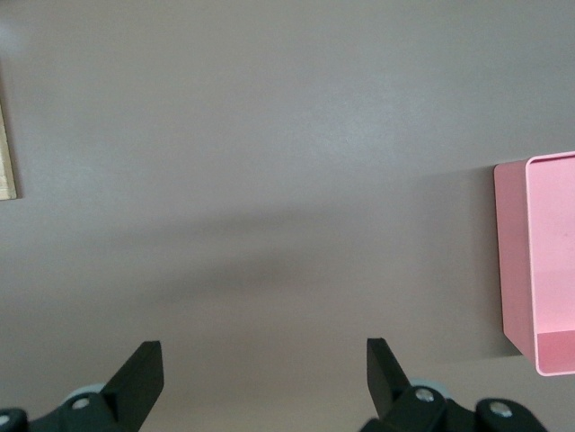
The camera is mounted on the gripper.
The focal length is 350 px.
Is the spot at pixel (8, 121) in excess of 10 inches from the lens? Yes
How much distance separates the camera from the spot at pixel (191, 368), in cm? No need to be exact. 65 centimetres
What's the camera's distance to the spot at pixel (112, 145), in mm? 598 millimetres
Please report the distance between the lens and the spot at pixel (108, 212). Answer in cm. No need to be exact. 61 centimetres
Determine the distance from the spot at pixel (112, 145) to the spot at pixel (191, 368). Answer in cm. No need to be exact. 43 centimetres
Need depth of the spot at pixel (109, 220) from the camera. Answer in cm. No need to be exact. 62 centimetres
